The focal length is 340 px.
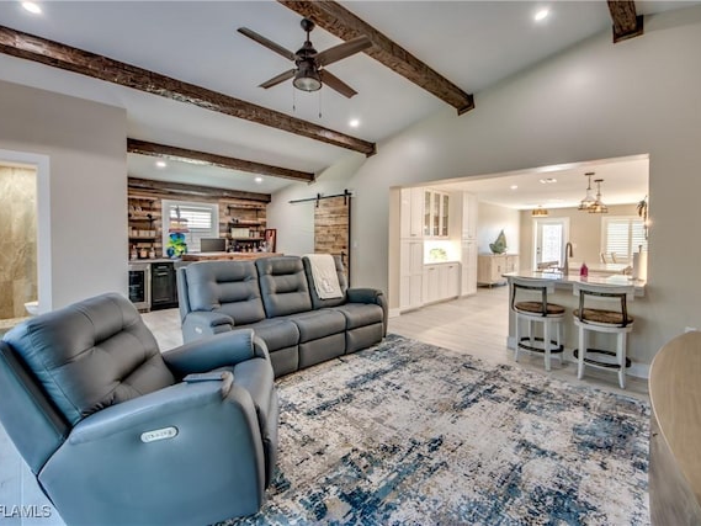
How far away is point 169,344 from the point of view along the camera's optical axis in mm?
4389

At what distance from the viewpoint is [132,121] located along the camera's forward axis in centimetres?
465

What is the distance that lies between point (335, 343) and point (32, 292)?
5.05 meters

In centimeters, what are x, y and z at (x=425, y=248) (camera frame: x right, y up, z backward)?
(160, 31, -727)

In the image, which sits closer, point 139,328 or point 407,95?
point 139,328

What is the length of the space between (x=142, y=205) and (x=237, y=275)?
15.8 feet

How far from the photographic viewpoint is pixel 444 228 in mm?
7365

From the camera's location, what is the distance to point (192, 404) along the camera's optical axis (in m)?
1.36

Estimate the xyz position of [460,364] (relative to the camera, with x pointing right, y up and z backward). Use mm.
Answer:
(1130, -1039, -3513)

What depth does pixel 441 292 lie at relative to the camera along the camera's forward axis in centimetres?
705

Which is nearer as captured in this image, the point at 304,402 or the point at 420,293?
the point at 304,402

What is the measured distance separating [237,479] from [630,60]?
4.72 meters

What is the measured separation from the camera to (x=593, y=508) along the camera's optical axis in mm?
1621

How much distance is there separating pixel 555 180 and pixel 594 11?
3549 mm

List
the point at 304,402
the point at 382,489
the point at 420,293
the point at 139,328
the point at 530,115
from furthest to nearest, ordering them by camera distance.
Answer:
1. the point at 420,293
2. the point at 530,115
3. the point at 304,402
4. the point at 139,328
5. the point at 382,489

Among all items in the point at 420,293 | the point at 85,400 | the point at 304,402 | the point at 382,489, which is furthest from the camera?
the point at 420,293

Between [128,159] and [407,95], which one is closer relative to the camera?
[407,95]

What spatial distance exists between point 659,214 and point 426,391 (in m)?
2.76

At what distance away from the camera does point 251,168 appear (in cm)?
656

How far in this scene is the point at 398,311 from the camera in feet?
19.6

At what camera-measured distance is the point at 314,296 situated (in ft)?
13.3

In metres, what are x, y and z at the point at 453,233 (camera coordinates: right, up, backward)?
(2.28, 0.65, -7.51)

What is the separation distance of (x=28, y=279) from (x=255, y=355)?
5.28 m
